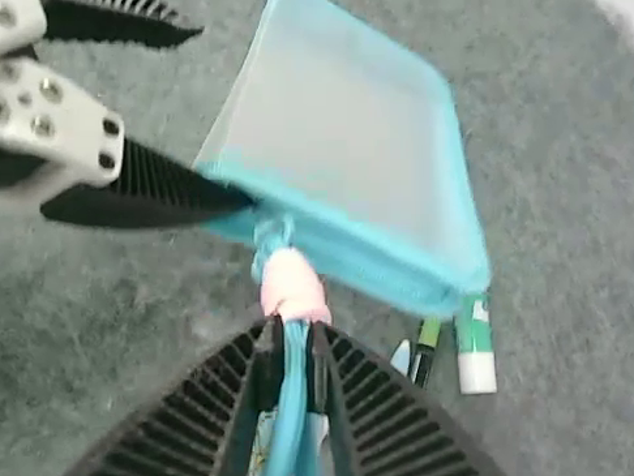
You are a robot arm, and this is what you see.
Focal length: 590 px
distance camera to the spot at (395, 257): 25 centimeters
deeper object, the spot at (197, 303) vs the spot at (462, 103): the spot at (462, 103)
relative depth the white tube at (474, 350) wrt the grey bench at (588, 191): -8 centimeters
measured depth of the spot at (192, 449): 9 centimeters
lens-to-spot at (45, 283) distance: 29 centimeters
